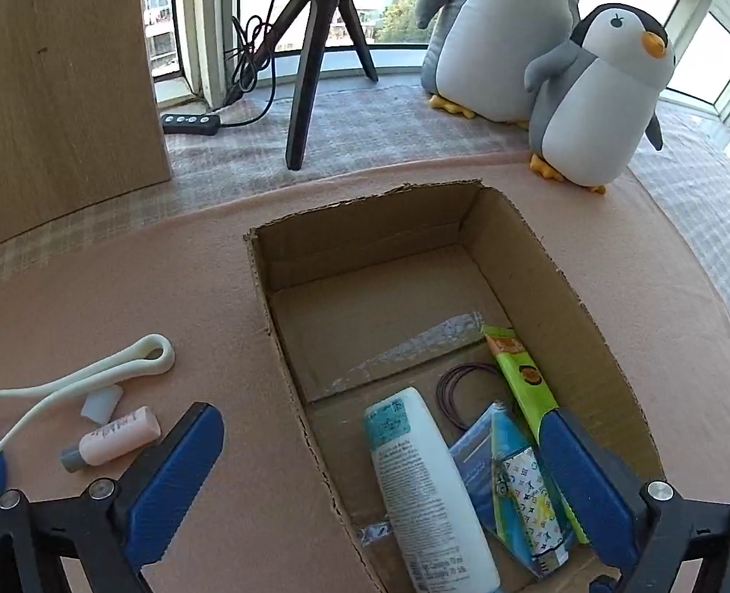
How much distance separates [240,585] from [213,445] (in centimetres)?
13.6

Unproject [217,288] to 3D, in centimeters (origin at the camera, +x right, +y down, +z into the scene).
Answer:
(-10.2, -0.6, 25.4)

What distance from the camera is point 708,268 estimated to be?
1.170ft

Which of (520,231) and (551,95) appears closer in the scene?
(520,231)

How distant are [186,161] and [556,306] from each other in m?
0.33

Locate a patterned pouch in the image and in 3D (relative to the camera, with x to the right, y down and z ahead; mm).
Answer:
(524, 499), at (87, 113, 180)

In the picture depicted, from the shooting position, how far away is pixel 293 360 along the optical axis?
0.757 feet

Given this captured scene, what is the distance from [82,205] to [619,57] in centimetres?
49.9

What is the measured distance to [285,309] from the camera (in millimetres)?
247

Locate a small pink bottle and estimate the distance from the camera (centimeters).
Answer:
[114, 440], 17.6 centimeters

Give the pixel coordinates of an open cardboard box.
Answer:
(562, 268)

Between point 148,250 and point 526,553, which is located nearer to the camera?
point 526,553

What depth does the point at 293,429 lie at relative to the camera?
214 millimetres

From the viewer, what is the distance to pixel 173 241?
0.27 m

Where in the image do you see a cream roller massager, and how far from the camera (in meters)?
[67,386], 0.181 meters

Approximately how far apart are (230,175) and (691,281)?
50.7 cm

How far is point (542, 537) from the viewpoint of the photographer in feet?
0.56

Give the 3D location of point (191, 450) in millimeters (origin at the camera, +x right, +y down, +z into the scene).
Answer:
(-45, 40, 87)

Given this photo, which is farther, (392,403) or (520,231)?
(520,231)

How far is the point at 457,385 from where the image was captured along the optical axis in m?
0.24

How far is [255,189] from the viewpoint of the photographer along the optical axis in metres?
0.31
